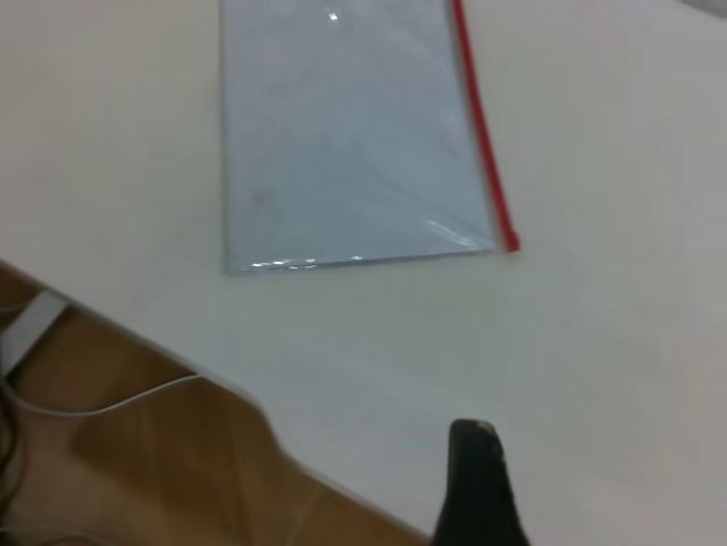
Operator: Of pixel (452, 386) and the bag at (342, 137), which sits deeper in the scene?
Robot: the bag at (342, 137)
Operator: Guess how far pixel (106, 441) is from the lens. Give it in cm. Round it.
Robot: 134 cm
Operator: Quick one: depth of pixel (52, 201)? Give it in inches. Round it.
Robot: 22 in
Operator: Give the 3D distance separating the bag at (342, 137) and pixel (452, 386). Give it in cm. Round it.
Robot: 24 cm
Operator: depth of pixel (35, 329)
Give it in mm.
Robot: 1393 mm
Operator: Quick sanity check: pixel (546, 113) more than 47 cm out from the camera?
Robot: yes
